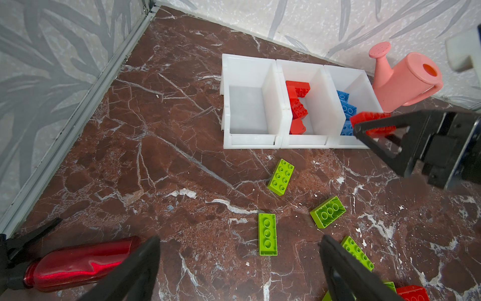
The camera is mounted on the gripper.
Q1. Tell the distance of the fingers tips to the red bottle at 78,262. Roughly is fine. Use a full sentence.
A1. The red bottle at 78,262 lies roughly 10 inches from the fingertips.

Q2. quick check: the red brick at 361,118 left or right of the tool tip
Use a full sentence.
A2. To center on the red brick at 361,118, the arm must translate right.

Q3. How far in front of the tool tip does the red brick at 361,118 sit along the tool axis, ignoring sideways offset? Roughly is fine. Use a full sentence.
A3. Looking down the gripper's axis, the fingertips are behind the red brick at 361,118 by 7 inches.

